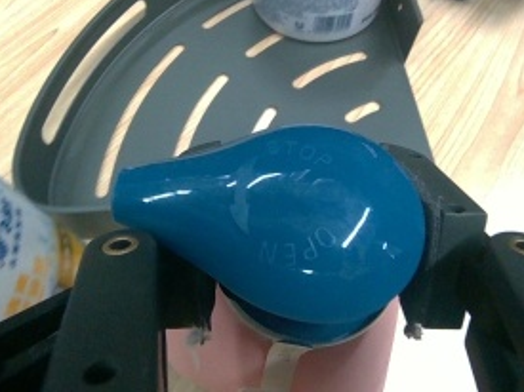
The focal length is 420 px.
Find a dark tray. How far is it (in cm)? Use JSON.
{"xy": [214, 92], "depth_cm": 26.7}
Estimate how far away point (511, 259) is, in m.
0.067
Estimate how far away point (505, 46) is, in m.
0.284
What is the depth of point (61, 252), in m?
0.156
